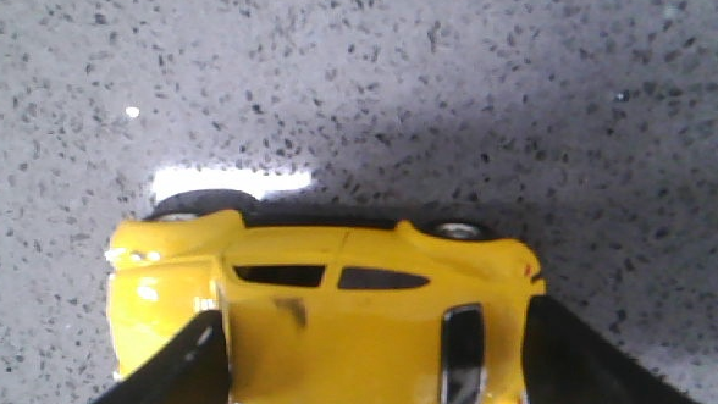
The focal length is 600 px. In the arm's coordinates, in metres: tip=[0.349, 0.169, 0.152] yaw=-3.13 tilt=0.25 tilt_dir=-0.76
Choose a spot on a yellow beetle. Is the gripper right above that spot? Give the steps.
Yellow beetle: at (373, 332)
Spot straight below the gripper: (386, 349)
Gap right in the picture ~ -0.002 m
Gap up in the picture ~ 0.005 m
Picture right, in the arm's axes = (cos(yaw), sin(yaw)) = (cos(-3.13), sin(-3.13)) = (-1.000, -0.012)
Picture up, in the arm's axes = (-sin(yaw), cos(yaw)) = (0.012, -1.000)
Move = gap right * picture right + gap up * picture up = -0.002 * (-1.000, -0.012) + 0.005 * (0.012, -1.000) = (0.002, -0.005) m
Target = tip + move = (0.349, 0.169) + (0.002, -0.005) = (0.351, 0.164) m
Length of the move = sqrt(0.002**2 + (-0.005)**2) = 0.005 m
Lined up (within 0.02 m)? 0.005 < 0.02, so yes
